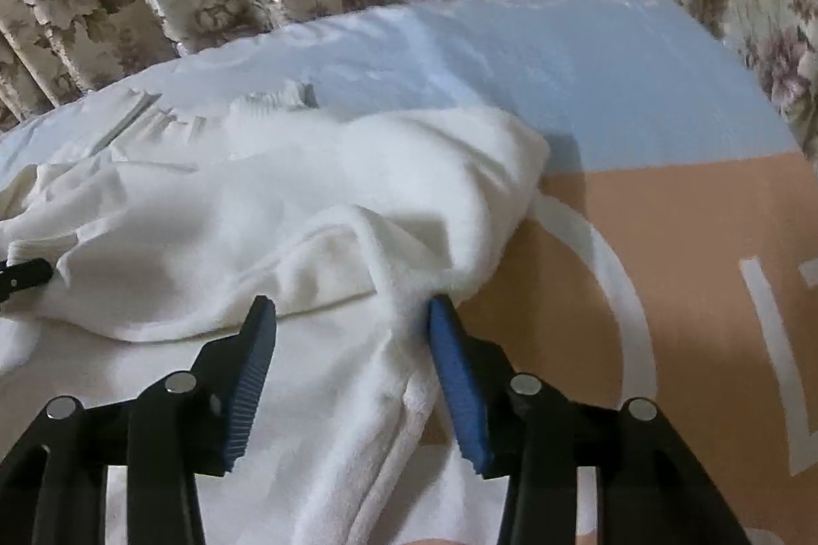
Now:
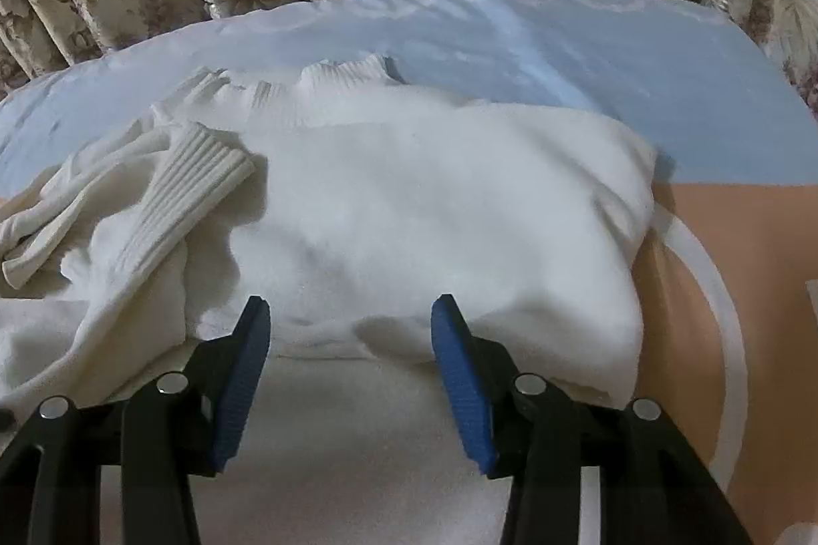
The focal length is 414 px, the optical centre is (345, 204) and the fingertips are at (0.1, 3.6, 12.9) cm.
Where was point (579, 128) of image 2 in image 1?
[464, 126]
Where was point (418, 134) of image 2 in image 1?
[319, 151]
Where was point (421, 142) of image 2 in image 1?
[322, 158]
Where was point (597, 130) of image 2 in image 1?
[481, 126]
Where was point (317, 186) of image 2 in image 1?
[241, 207]
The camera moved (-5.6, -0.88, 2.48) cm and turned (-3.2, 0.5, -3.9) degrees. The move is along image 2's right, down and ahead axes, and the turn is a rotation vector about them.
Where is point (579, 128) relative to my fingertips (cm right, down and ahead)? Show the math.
Match in image 1: (464, 126)
Lens distortion: too large to triangulate
Depth by eye ≈ 16.2 cm
Right of the camera ≈ 10.5 cm
Down from the camera ≈ -3.4 cm
Offset = (right, down, depth) - fingertips = (10.5, -3.4, 16.2) - (0.1, 3.6, 12.9) = (10.4, -7.0, 3.3) cm
If I closed now, would that point be between the fingertips? no
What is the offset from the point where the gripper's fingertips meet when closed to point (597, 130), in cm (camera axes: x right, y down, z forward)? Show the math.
Match in image 1: (481, 126)
Lens distortion: too large to triangulate
Depth by eye ≈ 15.9 cm
Right of the camera ≈ 11.3 cm
Down from the camera ≈ -3.3 cm
Offset = (right, down, depth) - fingertips = (11.3, -3.3, 15.9) - (0.1, 3.6, 12.9) = (11.2, -6.9, 3.0) cm
If I closed now, would that point be between the fingertips? no
